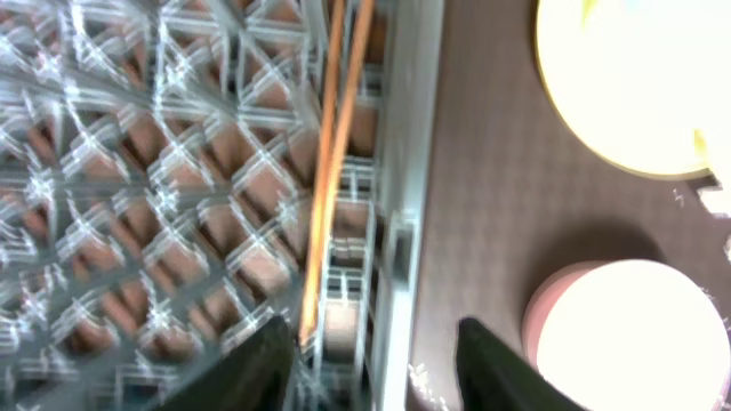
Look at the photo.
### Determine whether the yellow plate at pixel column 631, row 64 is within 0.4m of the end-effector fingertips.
Yep

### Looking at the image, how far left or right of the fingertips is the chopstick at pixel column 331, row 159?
0.024m left

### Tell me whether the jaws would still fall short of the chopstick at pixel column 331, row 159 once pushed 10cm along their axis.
Yep

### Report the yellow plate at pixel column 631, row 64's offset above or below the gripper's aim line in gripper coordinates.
0.050m up

